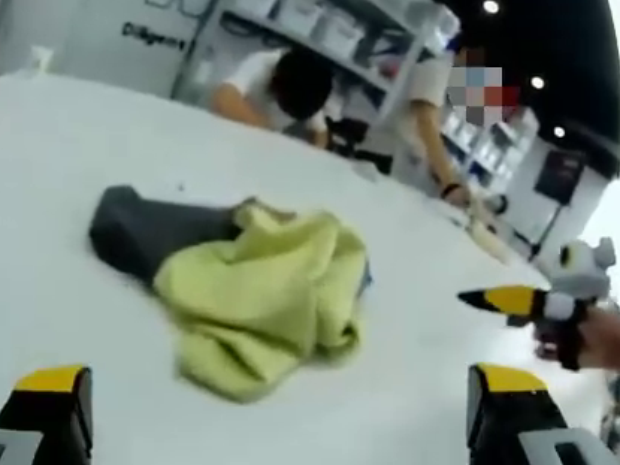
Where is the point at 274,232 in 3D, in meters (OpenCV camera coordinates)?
(-0.031, 0.000, 0.277)

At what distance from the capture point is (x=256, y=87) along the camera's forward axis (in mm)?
1024

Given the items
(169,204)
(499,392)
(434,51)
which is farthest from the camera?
(434,51)

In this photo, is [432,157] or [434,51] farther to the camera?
[434,51]

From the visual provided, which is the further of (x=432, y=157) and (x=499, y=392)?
(x=432, y=157)

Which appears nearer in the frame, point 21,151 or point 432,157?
point 21,151

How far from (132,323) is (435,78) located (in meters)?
1.589

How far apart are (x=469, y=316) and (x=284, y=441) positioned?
436mm

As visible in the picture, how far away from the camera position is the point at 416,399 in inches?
10.04

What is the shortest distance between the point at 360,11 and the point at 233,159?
2.498 m

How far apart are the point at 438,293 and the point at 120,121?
0.657 meters

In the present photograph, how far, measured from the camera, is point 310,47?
78.89 inches

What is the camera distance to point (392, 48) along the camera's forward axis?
2609 mm

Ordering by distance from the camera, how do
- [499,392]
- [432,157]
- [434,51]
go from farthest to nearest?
[434,51], [432,157], [499,392]

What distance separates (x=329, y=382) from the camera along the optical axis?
233mm

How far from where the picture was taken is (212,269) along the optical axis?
252mm

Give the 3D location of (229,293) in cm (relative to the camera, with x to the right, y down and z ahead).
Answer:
(-6.2, 4.7, 23.6)

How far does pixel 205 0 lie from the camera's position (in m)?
1.961

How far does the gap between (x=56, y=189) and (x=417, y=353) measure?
434 millimetres

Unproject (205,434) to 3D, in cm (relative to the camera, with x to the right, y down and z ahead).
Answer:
(-5.8, 11.7, 14.9)

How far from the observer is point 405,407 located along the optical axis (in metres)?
0.242

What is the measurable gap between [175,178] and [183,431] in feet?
1.128

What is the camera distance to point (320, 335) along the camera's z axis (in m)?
0.246
